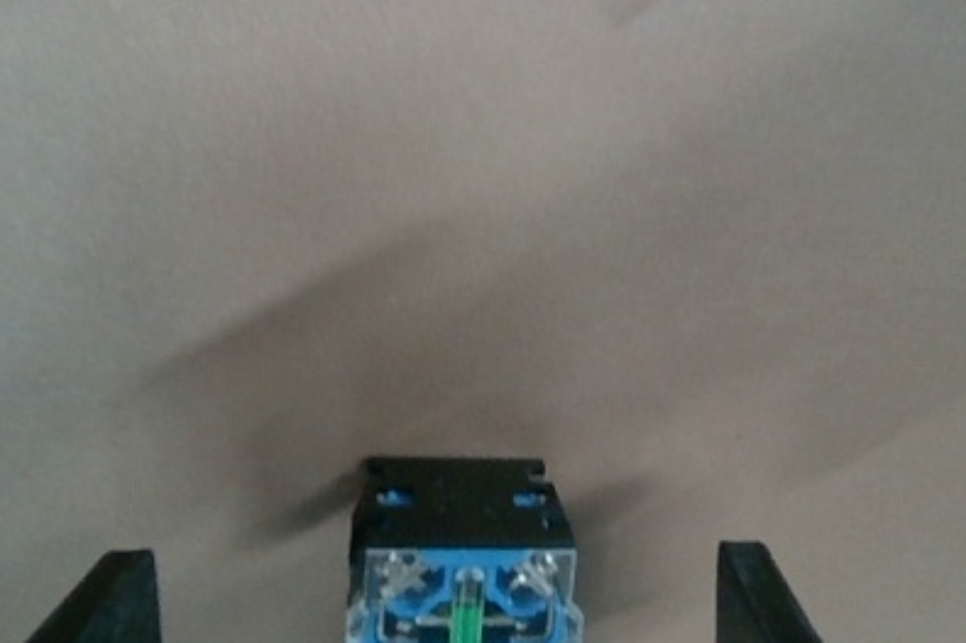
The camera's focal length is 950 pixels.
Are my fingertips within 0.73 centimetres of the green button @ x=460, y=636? No
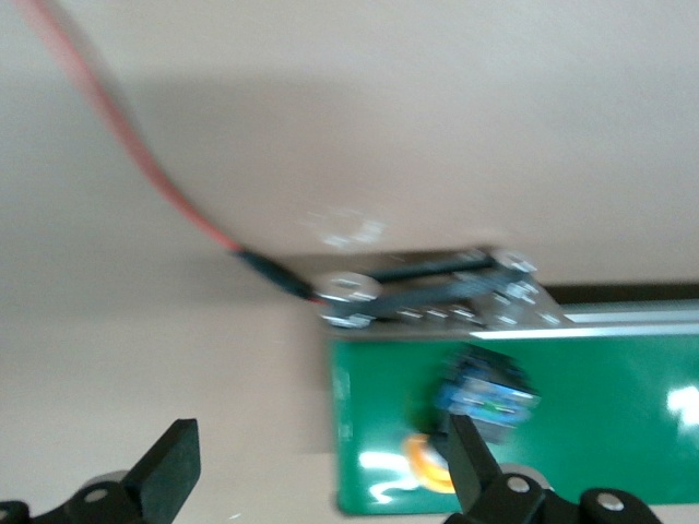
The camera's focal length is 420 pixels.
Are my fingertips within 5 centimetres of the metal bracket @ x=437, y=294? No
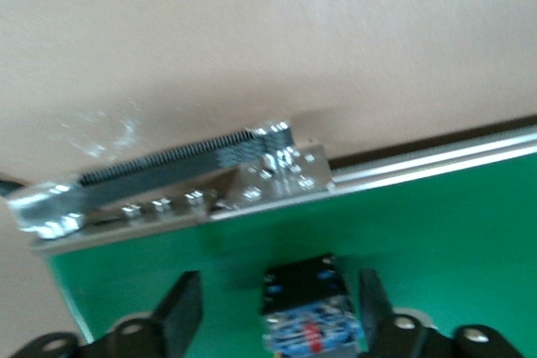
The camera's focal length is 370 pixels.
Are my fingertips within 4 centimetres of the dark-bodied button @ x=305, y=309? Yes
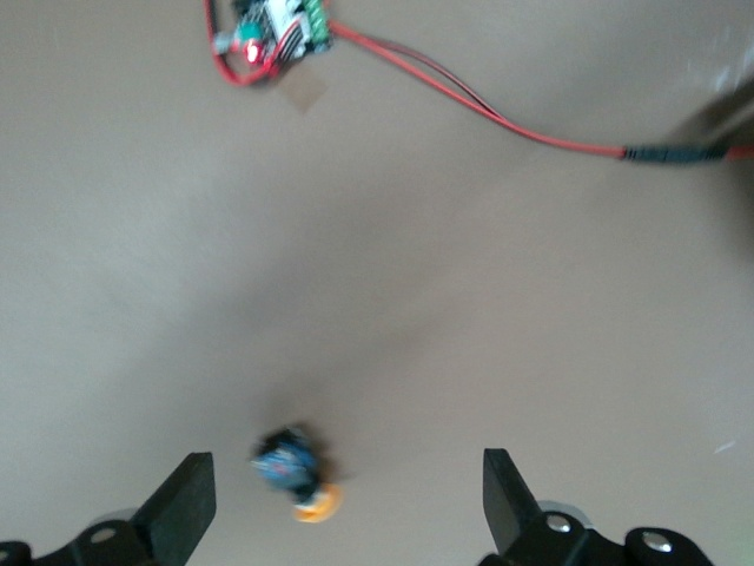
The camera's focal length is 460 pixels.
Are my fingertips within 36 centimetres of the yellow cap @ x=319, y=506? Yes
